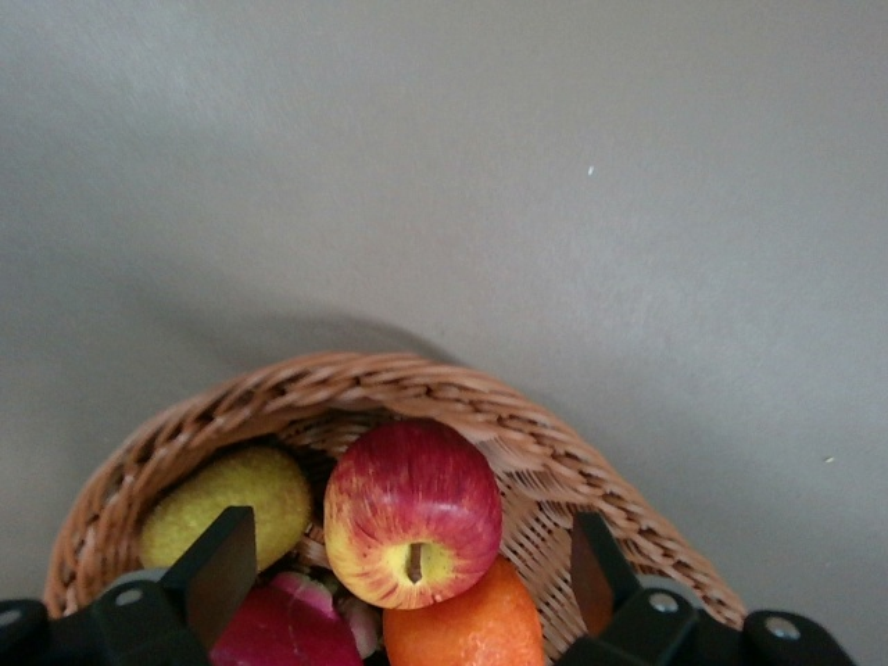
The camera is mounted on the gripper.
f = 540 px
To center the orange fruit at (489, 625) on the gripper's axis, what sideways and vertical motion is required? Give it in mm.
26 millimetres right and 49 millimetres down
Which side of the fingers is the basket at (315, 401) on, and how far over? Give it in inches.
1.5 inches left
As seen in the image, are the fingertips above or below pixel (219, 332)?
Below
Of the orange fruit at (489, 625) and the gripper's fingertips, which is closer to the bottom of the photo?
The orange fruit at (489, 625)
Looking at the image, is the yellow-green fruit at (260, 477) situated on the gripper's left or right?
Left
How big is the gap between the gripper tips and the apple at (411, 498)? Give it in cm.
2.6 centimetres
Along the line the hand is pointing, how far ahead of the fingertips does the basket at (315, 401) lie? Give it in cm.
3.1 centimetres
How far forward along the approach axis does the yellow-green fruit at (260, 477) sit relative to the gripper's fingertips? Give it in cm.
4.0 centimetres
